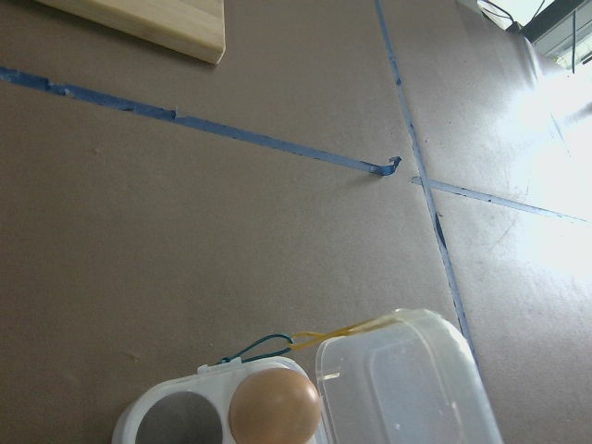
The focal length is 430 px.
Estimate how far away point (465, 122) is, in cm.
56.3
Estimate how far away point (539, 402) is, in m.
0.408
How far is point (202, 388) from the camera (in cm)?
21.4
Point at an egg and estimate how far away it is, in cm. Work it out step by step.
Position in the image: (276, 401)
Endpoints: (230, 406), (320, 406)
Size in the image = 320 − 230 = 90 px
Actual size ≈ 4.5 cm
Distance = focal length × actual size / size in the image = 430 × 4.5 / 90 = 21.5 cm
